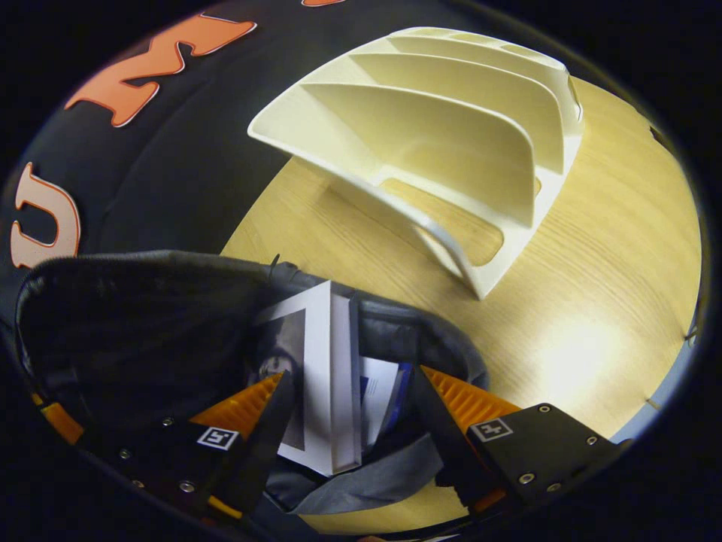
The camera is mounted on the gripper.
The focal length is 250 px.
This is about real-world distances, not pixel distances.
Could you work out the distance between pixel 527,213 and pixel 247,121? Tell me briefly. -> About 0.517 meters apart.
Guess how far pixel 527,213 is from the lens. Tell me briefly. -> Looks like 0.170 meters.
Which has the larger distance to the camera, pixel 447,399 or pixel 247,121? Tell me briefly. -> It would be pixel 247,121.
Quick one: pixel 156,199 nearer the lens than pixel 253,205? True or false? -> True
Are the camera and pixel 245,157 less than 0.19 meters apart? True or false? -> False
